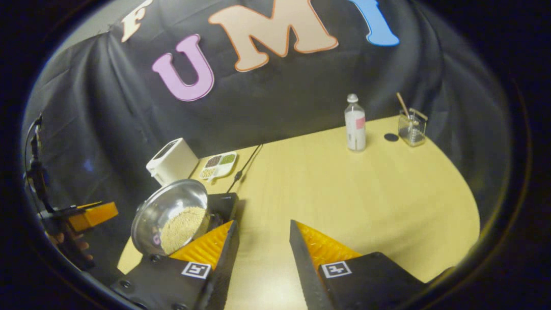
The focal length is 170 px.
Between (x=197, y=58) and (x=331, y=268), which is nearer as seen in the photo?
(x=331, y=268)

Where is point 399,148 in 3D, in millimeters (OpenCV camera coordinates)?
(399, -23, 412)

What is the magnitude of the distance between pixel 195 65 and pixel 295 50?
36.2cm

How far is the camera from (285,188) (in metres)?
0.46

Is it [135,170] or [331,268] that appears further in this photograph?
[135,170]

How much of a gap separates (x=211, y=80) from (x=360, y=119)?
526 millimetres

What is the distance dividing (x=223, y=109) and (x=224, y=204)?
41.5cm

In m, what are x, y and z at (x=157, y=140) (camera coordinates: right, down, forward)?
(-0.540, -0.075, 0.605)

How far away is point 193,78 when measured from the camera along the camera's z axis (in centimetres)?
49.9

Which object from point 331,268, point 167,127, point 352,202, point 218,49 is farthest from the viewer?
point 167,127

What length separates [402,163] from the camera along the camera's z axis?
0.36 metres

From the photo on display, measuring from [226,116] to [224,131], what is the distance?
0.08 m

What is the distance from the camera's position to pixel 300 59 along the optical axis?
44.4 centimetres

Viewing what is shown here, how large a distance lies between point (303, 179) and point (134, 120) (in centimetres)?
75.7

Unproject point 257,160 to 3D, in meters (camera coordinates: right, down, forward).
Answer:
(-0.067, 0.025, 0.622)

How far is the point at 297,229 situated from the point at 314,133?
1.894 feet

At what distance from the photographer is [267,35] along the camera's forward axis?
385mm

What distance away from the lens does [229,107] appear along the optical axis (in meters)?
0.59

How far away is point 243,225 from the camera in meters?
0.38

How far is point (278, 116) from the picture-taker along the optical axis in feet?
2.01

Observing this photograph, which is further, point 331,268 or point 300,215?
point 300,215

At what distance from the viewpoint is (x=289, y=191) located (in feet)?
1.46

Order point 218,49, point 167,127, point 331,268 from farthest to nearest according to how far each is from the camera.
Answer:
point 167,127, point 218,49, point 331,268
